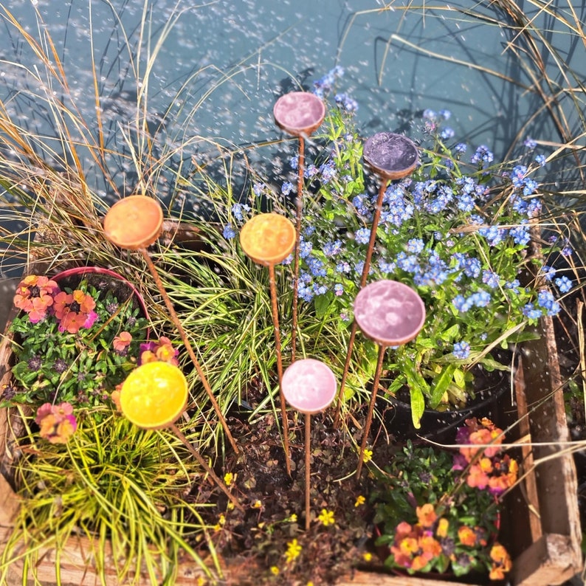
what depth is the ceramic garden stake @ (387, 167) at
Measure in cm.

71.0 centimetres

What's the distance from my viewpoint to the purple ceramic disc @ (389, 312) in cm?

67.5 centimetres

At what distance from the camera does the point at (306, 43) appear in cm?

96.2 centimetres

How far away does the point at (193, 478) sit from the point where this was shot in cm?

89.7 centimetres

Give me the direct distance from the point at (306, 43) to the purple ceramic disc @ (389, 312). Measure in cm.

43.5 centimetres

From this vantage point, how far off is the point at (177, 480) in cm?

90.2 centimetres

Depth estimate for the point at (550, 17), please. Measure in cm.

91.9 centimetres

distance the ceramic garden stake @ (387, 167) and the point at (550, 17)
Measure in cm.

36.3 centimetres

